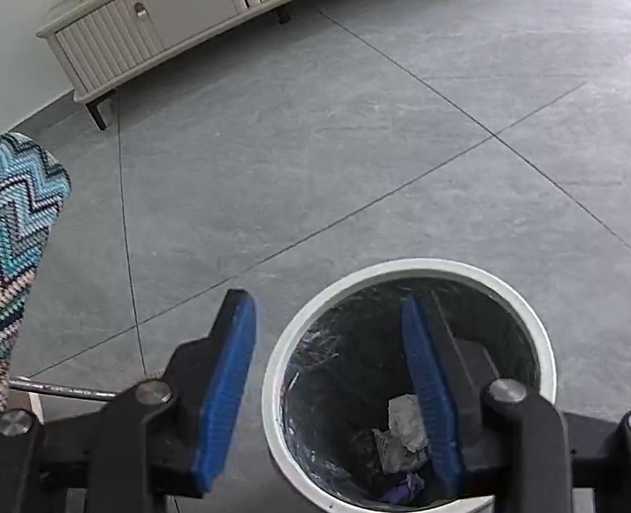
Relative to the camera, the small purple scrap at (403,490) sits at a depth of 47.7 centimeters.
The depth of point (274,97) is 121.6 centimeters.
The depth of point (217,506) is 60.8 centimeters.
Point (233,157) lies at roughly 109.8 centimeters from the camera.
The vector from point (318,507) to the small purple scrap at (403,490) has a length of 18.4 centimeters.
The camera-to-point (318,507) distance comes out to 33.2 centimeters.
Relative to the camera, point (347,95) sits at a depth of 111.9 centimeters.
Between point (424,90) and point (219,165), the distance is 51.4 centimeters.
